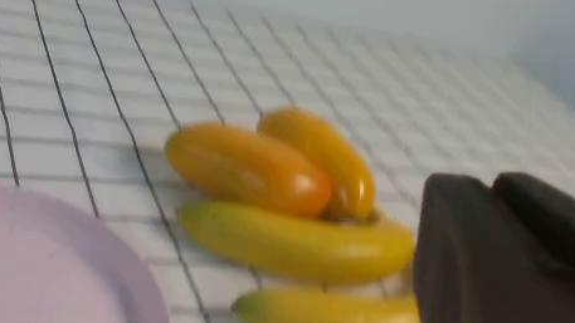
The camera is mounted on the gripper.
<question>How wide is the fruit @ 238,165, so I know how far to open the claw?</question>
<answer>About 1.9 in</answer>
<question>What distance separates the fruit @ 238,165 from the camera?</question>
<answer>About 20.2 in</answer>
<question>The fruit @ 238,165 — real length?</question>
<answer>About 4.7 in</answer>
